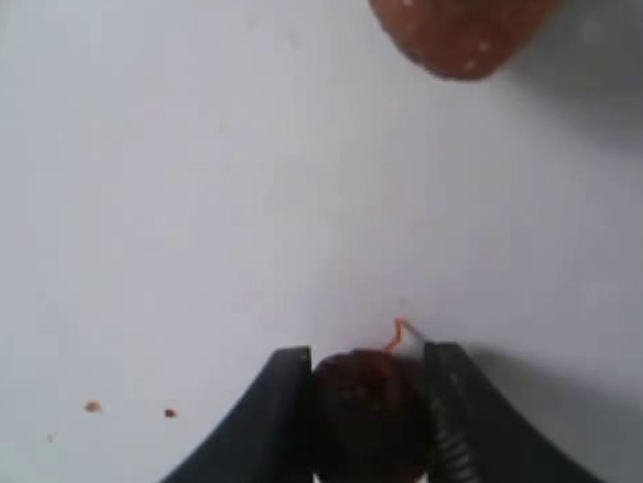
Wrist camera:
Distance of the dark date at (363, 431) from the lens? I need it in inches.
~4.3 in
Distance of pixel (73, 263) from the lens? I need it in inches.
~5.7 in
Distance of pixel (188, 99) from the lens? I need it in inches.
~4.8 in
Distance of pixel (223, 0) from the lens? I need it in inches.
~4.4 in
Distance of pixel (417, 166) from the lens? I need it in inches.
~4.5 in
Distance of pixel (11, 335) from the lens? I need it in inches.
~6.2 in
